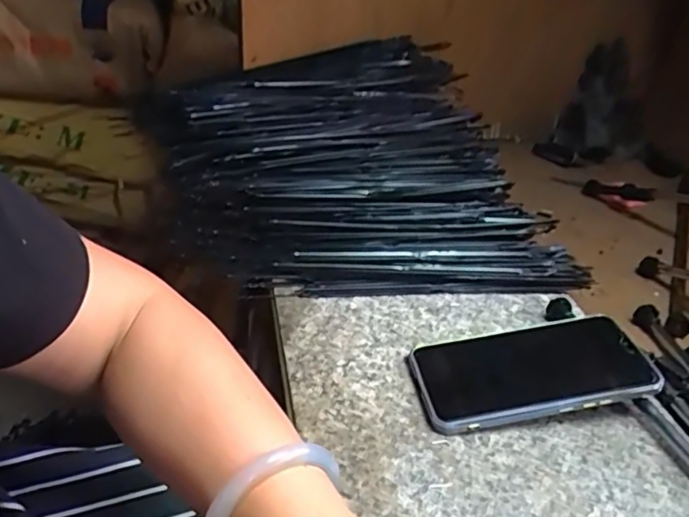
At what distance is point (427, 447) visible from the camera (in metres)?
0.36

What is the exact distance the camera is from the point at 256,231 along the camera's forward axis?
0.52 m

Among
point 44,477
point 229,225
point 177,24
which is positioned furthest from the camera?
point 177,24

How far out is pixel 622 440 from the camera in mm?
378

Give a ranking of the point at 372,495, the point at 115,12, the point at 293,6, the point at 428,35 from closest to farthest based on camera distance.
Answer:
1. the point at 372,495
2. the point at 293,6
3. the point at 428,35
4. the point at 115,12

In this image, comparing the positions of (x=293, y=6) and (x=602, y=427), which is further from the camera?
(x=293, y=6)

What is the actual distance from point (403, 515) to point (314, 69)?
0.54 meters

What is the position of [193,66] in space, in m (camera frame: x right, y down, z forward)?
(-0.295, -0.375, 1.114)

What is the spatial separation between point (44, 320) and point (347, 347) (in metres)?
0.23

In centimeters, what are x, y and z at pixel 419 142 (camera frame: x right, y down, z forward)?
(8.3, -12.8, 62.9)

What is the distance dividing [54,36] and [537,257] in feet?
3.16

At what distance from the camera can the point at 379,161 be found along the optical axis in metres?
0.61

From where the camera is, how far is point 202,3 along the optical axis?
1.09 meters

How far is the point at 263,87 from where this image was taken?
0.65m

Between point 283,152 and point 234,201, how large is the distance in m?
0.09

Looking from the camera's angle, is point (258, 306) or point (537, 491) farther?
point (258, 306)

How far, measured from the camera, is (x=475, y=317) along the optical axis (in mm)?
475

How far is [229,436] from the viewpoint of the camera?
264 millimetres

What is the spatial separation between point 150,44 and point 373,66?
545 mm

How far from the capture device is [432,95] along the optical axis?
0.69 meters

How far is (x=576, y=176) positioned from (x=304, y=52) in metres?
0.40

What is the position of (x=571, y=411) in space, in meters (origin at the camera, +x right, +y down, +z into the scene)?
(0.150, 0.101, 0.376)
